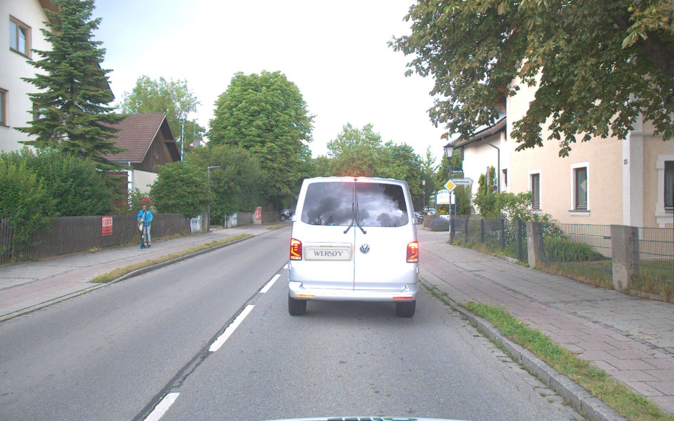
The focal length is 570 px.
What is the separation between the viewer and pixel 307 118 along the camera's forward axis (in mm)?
59258

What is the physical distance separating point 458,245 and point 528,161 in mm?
4366

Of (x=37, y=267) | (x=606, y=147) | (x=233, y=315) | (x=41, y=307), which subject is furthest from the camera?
(x=606, y=147)

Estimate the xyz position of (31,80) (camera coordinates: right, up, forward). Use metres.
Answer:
(-12.51, 4.83, 22.77)

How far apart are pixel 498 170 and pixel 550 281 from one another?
32766 mm

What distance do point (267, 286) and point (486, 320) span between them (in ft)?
17.1

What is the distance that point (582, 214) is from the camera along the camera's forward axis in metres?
19.0

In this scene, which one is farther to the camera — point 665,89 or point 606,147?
point 606,147

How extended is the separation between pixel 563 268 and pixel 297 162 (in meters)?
44.6

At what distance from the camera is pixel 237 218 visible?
44064 millimetres

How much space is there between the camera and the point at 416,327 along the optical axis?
24.7 feet

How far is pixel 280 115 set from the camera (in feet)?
180

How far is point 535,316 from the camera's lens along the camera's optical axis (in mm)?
7822

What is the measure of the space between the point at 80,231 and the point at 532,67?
14.8 metres

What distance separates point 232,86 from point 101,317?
53.5 metres

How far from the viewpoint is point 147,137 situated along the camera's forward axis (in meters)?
45.3

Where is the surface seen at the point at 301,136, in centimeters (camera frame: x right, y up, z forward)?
(-432, 704, 5899)

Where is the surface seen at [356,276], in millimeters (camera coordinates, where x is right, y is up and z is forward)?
(183, -871, 7504)

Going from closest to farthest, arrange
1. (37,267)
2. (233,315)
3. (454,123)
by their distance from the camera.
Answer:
(233,315) < (454,123) < (37,267)

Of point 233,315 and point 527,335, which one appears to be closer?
point 527,335

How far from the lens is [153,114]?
166 ft

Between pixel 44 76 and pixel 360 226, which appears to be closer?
pixel 360 226

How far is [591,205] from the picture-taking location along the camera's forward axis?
1836 cm
